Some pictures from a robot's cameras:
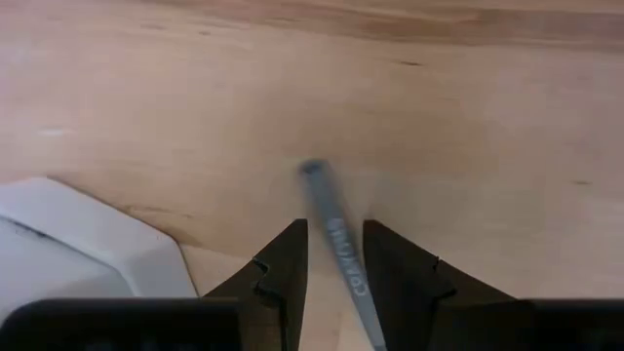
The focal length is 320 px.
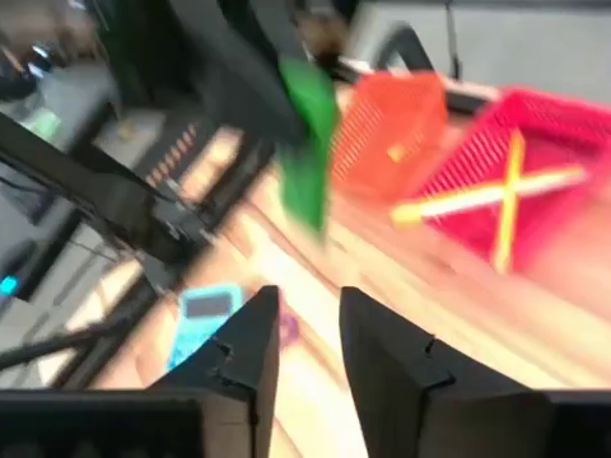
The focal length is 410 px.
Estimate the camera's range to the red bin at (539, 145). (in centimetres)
41.0
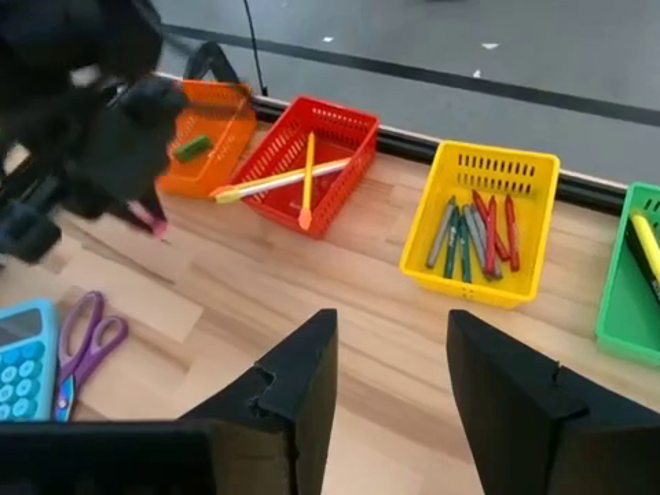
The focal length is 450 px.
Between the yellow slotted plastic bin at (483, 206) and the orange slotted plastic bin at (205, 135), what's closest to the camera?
yellow slotted plastic bin
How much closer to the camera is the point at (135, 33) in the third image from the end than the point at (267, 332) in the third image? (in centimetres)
34.9
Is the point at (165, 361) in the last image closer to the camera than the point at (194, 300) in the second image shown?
yep
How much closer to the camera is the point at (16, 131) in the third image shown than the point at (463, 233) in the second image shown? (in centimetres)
9.0
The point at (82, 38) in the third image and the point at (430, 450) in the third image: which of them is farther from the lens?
point at (430, 450) in the third image
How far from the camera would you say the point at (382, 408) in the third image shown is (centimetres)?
38.5
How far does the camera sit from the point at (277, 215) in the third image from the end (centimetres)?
11.0
